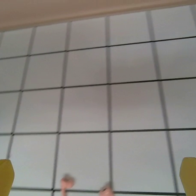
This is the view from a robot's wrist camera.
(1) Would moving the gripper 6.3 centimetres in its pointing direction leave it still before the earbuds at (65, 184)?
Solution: Yep.
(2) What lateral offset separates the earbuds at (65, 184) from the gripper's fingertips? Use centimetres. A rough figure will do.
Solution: 5 to the left
